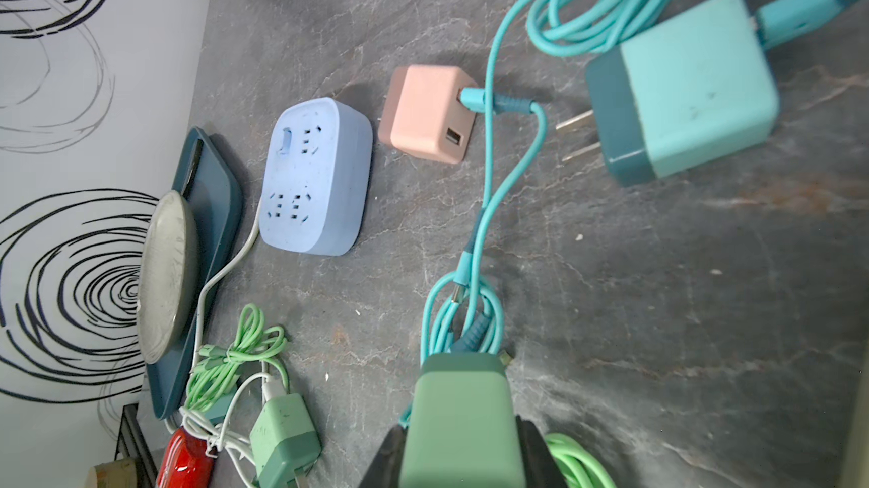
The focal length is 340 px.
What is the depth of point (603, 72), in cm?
11.5
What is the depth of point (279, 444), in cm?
21.6
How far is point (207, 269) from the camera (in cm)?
38.8
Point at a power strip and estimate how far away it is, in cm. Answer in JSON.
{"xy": [321, 140], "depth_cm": 21.6}
